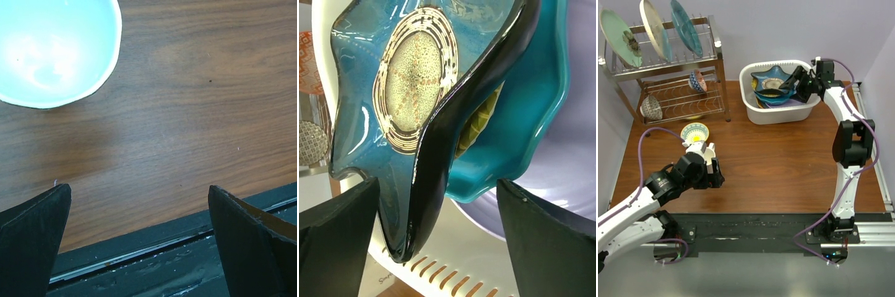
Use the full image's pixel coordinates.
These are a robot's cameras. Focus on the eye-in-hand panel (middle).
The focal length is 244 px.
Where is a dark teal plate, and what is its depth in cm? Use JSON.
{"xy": [526, 124], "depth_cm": 14.7}
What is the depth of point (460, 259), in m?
0.19
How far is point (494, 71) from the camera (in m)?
0.10
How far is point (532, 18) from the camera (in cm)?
9.0
